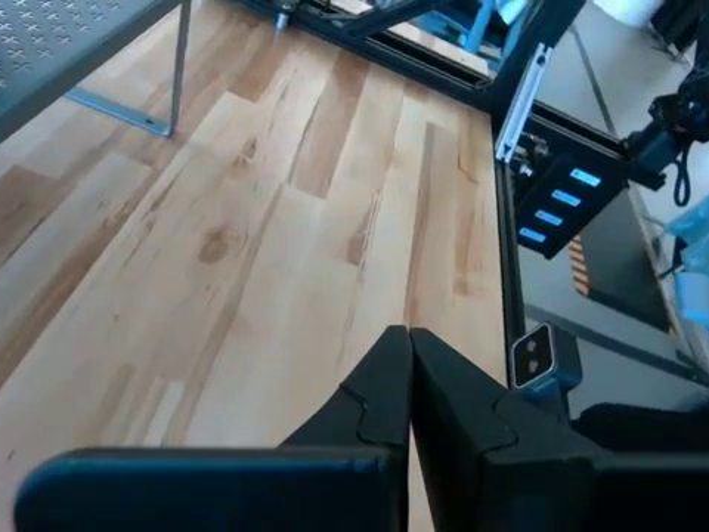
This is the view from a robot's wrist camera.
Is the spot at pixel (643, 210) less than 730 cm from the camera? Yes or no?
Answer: Yes.
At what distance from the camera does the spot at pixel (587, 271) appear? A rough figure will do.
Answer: 254 cm.
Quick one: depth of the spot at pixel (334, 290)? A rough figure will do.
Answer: 40 cm.
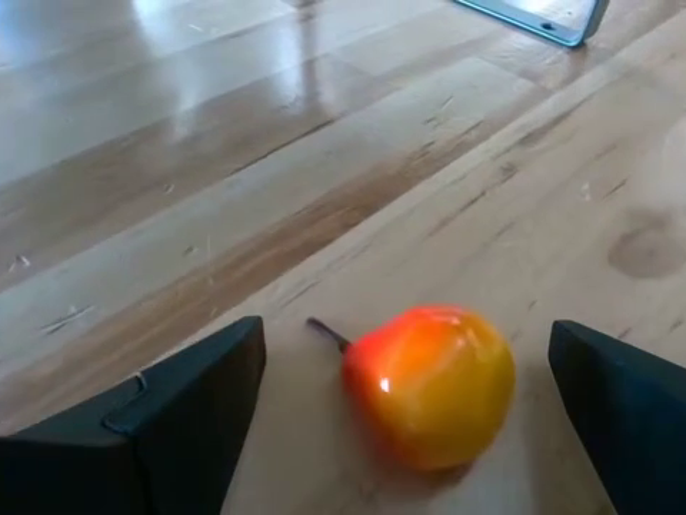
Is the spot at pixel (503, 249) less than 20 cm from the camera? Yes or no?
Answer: Yes.
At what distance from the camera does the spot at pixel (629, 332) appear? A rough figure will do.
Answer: 12 cm.
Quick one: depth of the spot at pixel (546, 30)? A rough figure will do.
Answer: 22 cm.
